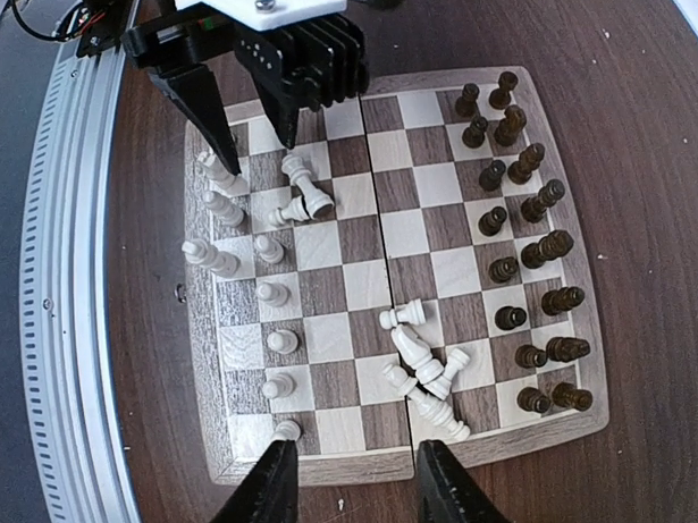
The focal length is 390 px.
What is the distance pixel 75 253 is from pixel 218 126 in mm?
231

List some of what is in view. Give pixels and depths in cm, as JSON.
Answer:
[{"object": "board", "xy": [396, 228], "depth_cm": 25.1}]

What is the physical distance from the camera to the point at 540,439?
217 millimetres

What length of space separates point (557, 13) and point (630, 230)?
0.24m

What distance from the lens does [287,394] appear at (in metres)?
0.23

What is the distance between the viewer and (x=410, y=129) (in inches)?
10.41

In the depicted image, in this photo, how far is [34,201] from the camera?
317 millimetres

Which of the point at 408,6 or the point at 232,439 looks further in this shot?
the point at 408,6

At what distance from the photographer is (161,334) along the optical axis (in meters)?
0.28

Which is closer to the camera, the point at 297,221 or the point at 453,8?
the point at 297,221

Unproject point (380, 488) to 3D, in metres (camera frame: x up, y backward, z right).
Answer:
(-0.163, -0.244, 0.023)

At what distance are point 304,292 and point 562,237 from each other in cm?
16.1

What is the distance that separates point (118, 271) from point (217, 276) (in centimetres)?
11.3

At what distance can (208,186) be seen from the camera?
0.898 feet

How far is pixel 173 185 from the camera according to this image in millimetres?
302

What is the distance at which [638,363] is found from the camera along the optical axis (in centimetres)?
24.0

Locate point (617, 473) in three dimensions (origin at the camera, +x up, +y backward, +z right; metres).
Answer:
(-0.172, -0.225, 0.216)
